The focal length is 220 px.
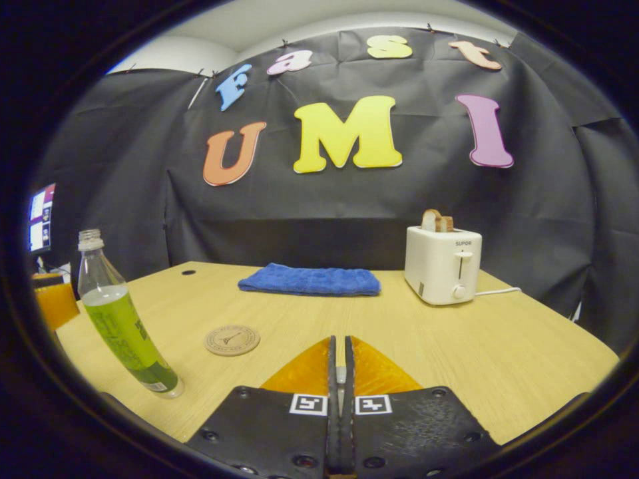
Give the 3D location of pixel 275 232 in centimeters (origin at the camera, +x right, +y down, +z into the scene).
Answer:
(-14.6, -2.6, 68.5)

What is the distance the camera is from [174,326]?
0.967 feet

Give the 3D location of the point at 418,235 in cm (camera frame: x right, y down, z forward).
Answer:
(21.9, -1.2, 43.5)

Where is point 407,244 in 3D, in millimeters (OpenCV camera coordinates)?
(230, 14, 519)

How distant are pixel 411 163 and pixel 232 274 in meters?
0.659

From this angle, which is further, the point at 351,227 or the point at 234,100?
the point at 234,100

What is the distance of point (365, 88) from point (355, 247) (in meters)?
0.637

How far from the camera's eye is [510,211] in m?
0.436

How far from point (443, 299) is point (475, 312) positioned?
7.6 cm

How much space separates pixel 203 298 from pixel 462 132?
867 mm

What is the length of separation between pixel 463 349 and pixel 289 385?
0.878 feet

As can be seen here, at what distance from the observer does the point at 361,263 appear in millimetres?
621

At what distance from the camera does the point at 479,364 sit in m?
0.164

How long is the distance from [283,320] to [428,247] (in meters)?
0.315

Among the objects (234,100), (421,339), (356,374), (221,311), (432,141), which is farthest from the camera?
(234,100)

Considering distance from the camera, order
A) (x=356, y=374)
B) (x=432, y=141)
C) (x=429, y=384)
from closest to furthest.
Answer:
(x=356, y=374) → (x=429, y=384) → (x=432, y=141)

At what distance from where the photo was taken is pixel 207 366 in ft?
0.655

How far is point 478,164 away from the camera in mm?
436

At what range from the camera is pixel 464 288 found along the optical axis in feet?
1.083

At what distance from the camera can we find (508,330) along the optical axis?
206mm

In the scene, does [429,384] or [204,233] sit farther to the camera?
[204,233]

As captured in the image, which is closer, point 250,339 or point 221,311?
point 250,339

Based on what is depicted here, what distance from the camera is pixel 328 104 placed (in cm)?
59.4
